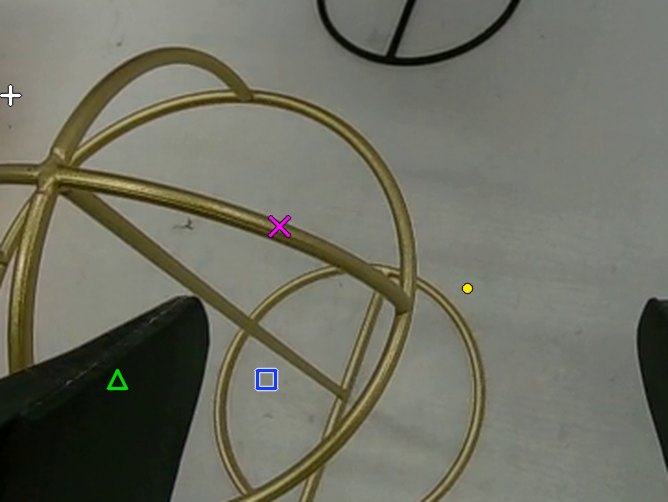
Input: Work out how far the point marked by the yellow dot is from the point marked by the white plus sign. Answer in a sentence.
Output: As the crow flies, the point marked by the yellow dot to the point marked by the white plus sign is 36.6cm.
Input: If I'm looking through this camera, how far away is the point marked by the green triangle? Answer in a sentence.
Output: The point marked by the green triangle appears at a camera distance of 11.5cm.
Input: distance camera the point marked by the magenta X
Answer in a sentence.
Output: The estimated depth of the point marked by the magenta X from the camera is 16.9cm.
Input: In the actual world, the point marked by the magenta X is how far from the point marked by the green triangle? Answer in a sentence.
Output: Taking depth into account, the point marked by the magenta X and the point marked by the green triangle are 6.3cm apart.
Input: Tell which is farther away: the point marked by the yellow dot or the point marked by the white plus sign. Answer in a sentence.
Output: Of the pair the point marked by the yellow dot and the point marked by the white plus sign, the one farther out is the point marked by the white plus sign.
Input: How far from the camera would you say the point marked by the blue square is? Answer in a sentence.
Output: Along the camera's viewing axis, the point marked by the blue square is 40.5cm out.
